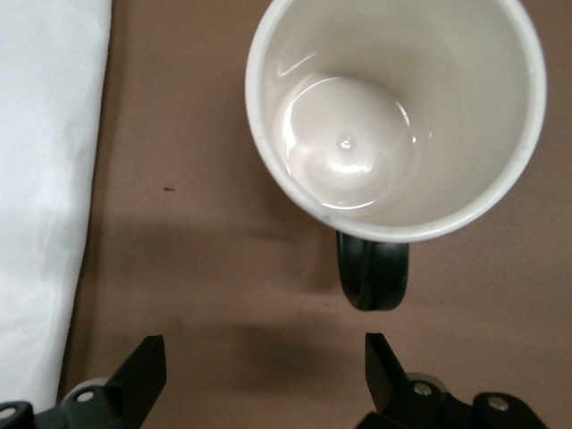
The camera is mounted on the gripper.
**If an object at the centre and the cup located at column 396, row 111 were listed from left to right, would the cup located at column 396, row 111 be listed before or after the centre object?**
after

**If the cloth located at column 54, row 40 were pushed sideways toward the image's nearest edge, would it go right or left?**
left

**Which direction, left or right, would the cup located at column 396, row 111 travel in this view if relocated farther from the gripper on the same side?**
right

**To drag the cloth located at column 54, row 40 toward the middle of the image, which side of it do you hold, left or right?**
right

